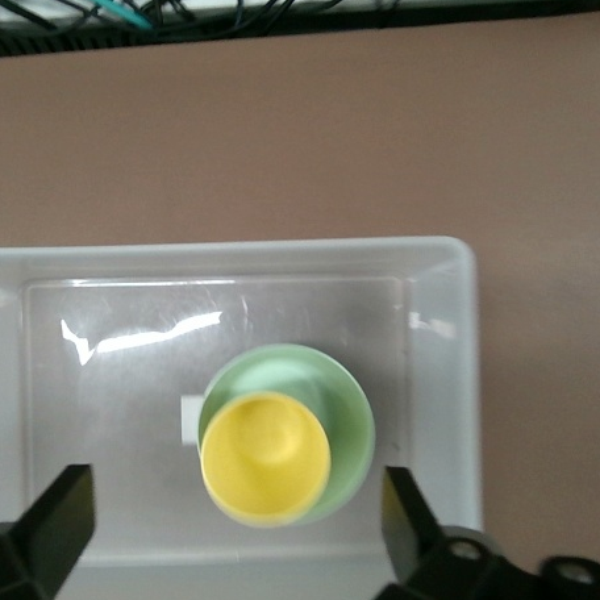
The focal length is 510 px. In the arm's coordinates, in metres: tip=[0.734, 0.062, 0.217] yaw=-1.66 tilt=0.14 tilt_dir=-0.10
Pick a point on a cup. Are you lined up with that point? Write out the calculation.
Cup: at (266, 457)
Spot straight below the gripper: (253, 422)
Offset right in the picture ~ 0.008 m
Offset up in the picture ~ -0.021 m
Picture right, in the arm's axes = (cos(yaw), sin(yaw)) = (cos(-1.66), sin(-1.66)) = (-0.089, -0.996)
Picture up, in the arm's axes = (-sin(yaw), cos(yaw)) = (0.996, -0.089)
Move = offset right * picture right + offset up * picture up = 0.008 * (-0.089, -0.996) + (-0.021) * (0.996, -0.089) = (-0.022, -0.006) m
Target = tip + move = (0.734, 0.062) + (-0.022, -0.006) = (0.712, 0.056) m
Distance to move = sqrt((-0.022)**2 + (-0.006)**2) = 0.023 m
Lined up (within 0.02 m)? 0.023 >= 0.02, so no
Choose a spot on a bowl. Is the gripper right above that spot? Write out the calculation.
Bowl: at (351, 407)
Spot straight below the gripper: (253, 422)
Offset right in the picture ~ 0.065 m
Offset up in the picture ~ 0.004 m
Picture right, in the arm's axes = (cos(yaw), sin(yaw)) = (cos(-1.66), sin(-1.66)) = (-0.089, -0.996)
Picture up, in the arm's axes = (-sin(yaw), cos(yaw)) = (0.996, -0.089)
Move = offset right * picture right + offset up * picture up = 0.065 * (-0.089, -0.996) + 0.004 * (0.996, -0.089) = (-0.002, -0.065) m
Target = tip + move = (0.734, 0.062) + (-0.002, -0.065) = (0.732, -0.003) m
Distance to move = sqrt((-0.002)**2 + (-0.065)**2) = 0.065 m
Lined up (within 0.02 m)? 0.065 >= 0.02, so no
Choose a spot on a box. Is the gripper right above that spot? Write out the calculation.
Box: at (194, 249)
Spot straight below the gripper: (253, 422)
Offset right in the picture ~ -0.031 m
Offset up in the picture ~ 0.104 m
Picture right, in the arm's axes = (cos(yaw), sin(yaw)) = (cos(-1.66), sin(-1.66)) = (-0.089, -0.996)
Picture up, in the arm's axes = (-sin(yaw), cos(yaw)) = (0.996, -0.089)
Move = offset right * picture right + offset up * picture up = -0.031 * (-0.089, -0.996) + 0.104 * (0.996, -0.089) = (0.106, 0.022) m
Target = tip + move = (0.734, 0.062) + (0.106, 0.022) = (0.840, 0.084) m
Distance to move = sqrt(0.106**2 + 0.022**2) = 0.108 m
Lined up (within 0.02 m)? 0.108 >= 0.02, so no
